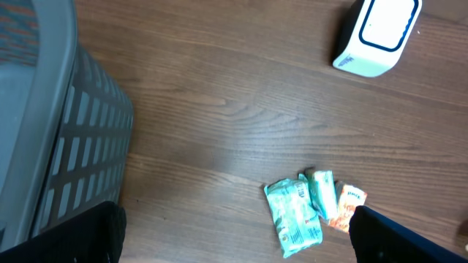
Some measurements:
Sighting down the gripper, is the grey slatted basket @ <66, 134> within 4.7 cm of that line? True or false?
false

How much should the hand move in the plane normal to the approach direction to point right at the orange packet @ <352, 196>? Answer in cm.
right by 19.5 cm, down by 19.9 cm

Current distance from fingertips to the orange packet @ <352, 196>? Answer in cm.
36.6 cm

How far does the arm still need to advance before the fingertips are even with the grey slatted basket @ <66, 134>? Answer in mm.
75 mm

